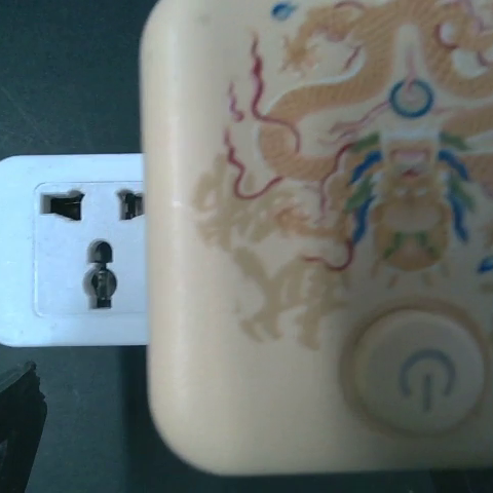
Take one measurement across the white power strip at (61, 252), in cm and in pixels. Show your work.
Physical span: about 4.9 cm
Endpoints: (60, 156), (63, 345)
Span in pixels = sqrt((63 - 60)^2 + (345 - 156)^2) = 189 px
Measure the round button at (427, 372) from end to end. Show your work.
Physical span: about 1.4 cm
Endpoints: (353, 372), (485, 372)
Span in pixels = 485 - 353 = 132 px
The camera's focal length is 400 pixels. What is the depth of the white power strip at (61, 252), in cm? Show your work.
Depth = focal length * physical span / span in pixels = 400 * 4.9 / 189 = 10.4 cm
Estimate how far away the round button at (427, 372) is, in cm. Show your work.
Depth = focal length * physical span / span in pixels = 400 * 1.4 / 132 = 4.2 cm
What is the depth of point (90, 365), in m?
0.128
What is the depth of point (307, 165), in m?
0.043
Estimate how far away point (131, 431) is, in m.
0.127
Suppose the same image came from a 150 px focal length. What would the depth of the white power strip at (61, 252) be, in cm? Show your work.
Depth = focal length * physical span / span in pixels = 150 * 4.9 / 189 = 3.9 cm
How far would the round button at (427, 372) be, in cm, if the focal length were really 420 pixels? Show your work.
Depth = focal length * physical span / span in pixels = 420 * 1.4 / 132 = 4.5 cm
